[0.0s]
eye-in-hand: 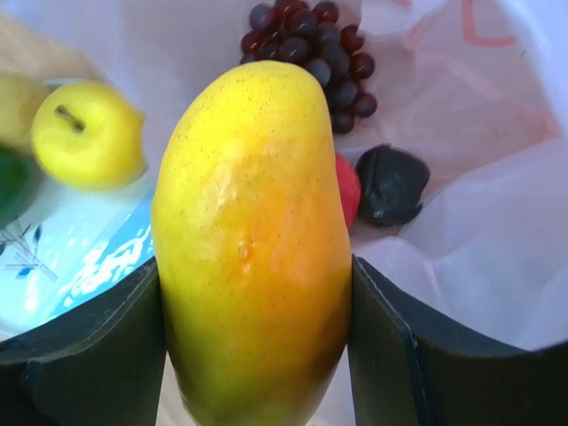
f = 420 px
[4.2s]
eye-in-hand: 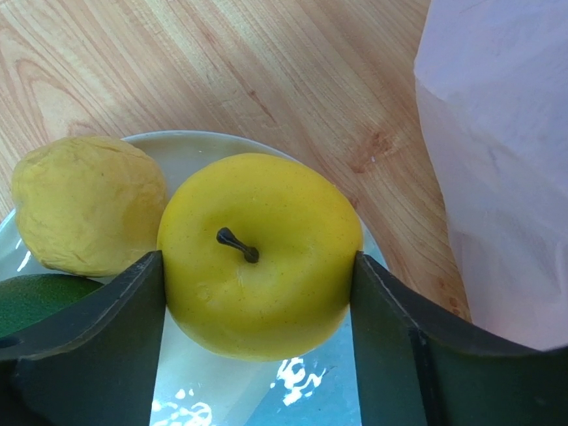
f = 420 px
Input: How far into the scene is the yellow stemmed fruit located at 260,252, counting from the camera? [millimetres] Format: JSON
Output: {"result_mm": 130}
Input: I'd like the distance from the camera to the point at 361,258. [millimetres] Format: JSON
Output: {"result_mm": 135}
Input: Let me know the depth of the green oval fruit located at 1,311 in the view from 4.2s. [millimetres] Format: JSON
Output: {"result_mm": 138}
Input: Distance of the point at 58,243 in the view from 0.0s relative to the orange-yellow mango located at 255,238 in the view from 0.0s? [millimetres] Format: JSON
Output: {"result_mm": 274}
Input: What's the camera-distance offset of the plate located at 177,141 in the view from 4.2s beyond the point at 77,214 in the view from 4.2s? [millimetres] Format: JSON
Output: {"result_mm": 57}
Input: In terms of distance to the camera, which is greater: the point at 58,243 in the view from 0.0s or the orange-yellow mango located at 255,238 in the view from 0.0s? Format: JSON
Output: {"result": "point at 58,243 in the view from 0.0s"}
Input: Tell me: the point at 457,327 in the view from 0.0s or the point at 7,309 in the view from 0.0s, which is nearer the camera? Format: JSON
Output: {"result": "point at 457,327 in the view from 0.0s"}
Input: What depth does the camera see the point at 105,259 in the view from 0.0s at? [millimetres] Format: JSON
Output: {"result_mm": 315}
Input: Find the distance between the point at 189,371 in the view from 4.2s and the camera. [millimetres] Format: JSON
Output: {"result_mm": 196}
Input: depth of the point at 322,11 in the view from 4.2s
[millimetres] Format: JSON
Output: {"result_mm": 222}
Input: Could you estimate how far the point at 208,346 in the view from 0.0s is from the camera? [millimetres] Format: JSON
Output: {"result_mm": 105}
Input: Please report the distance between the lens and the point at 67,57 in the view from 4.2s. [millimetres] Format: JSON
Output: {"result_mm": 207}
